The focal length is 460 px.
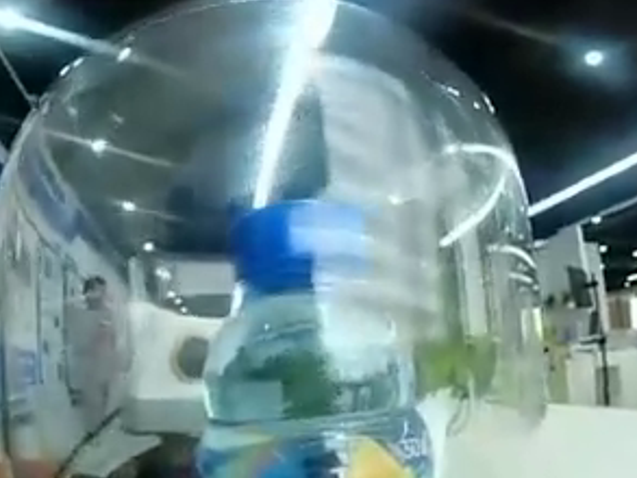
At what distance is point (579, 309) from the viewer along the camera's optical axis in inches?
146.92

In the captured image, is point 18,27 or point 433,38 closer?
point 18,27

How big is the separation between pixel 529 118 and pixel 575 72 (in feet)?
1.958

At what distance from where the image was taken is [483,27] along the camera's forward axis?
2.412 m

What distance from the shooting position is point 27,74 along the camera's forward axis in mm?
2390

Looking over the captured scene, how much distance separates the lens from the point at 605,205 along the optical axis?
162.86 inches

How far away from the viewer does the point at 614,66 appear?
2472 millimetres

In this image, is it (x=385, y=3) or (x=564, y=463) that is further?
(x=385, y=3)

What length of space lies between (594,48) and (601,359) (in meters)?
2.615

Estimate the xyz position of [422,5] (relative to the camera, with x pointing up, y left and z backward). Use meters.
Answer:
(1.335, -0.595, -2.303)

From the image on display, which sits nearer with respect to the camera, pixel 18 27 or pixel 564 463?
pixel 564 463

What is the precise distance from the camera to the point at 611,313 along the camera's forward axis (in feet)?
14.584

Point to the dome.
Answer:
(266, 340)

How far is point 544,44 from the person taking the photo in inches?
96.36

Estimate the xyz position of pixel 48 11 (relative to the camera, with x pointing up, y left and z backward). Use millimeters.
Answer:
(1377, 1442, -2044)

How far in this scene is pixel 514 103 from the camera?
303.1 centimetres

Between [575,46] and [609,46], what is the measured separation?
0.253 m

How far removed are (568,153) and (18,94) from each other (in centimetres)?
417.8
